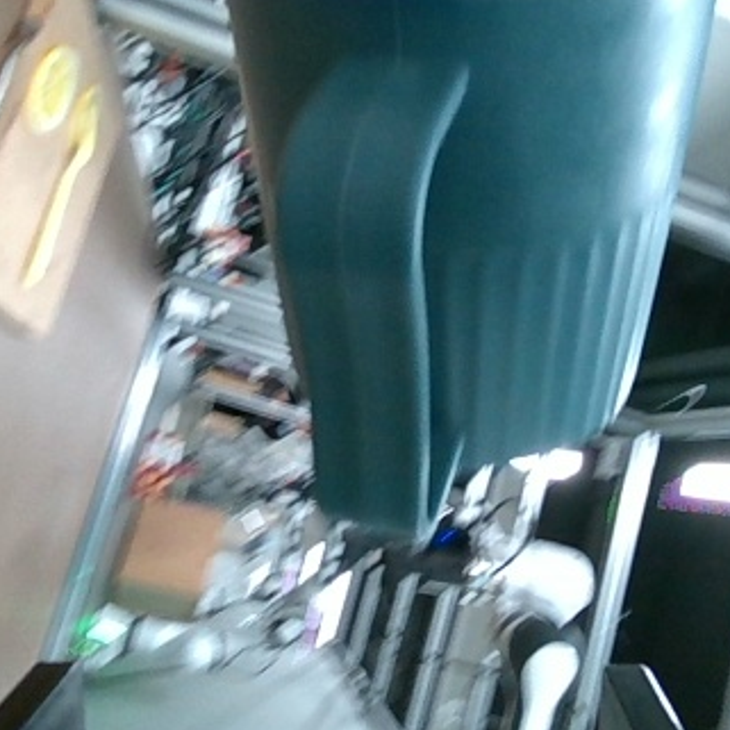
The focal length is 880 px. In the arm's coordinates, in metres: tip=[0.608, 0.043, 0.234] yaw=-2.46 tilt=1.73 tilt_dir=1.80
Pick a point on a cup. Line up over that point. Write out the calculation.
Cup: pixel (469, 53)
Spot straight below the gripper: left of the picture
Gap right in the picture ≈ 0.107 m
Gap up in the picture ≈ -0.035 m
Picture right, in the arm's axes = (cos(yaw), sin(yaw)) = (cos(-2.46), sin(-2.46)) = (-0.777, -0.630)
Picture up, in the arm's axes = (-sin(yaw), cos(yaw)) = (0.630, -0.777)
Move = gap right * picture right + gap up * picture up = 0.107 * (-0.777, -0.630) + (-0.035) * (0.630, -0.777) = (-0.105, -0.040) m
New position = tip + move = (0.608, 0.043) + (-0.105, -0.040) = (0.503, 0.003) m
Length of the move = sqrt((-0.105)^2 + (-0.040)^2) = 0.112 m
Already lined up (within 0.02 m)? 0.112 >= 0.02, so no
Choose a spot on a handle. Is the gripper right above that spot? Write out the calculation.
Handle: pixel (367, 135)
Spot straight below the gripper: left of the picture
Gap right in the picture ≈ 0.092 m
Gap up in the picture ≈ -0.026 m
Picture right, in the arm's axes = (cos(yaw), sin(yaw)) = (cos(-2.46), sin(-2.46)) = (-0.777, -0.630)
Picture up, in the arm's axes = (-sin(yaw), cos(yaw)) = (0.630, -0.777)
Move = gap right * picture right + gap up * picture up = 0.092 * (-0.777, -0.630) + (-0.026) * (0.630, -0.777) = (-0.088, -0.038) m
New position = tip + move = (0.608, 0.043) + (-0.088, -0.038) = (0.520, 0.005) m
Length of the move = sqrt((-0.088)^2 + (-0.038)^2) = 0.096 m
Lined up (within 0.02 m)? 0.096 >= 0.02, so no
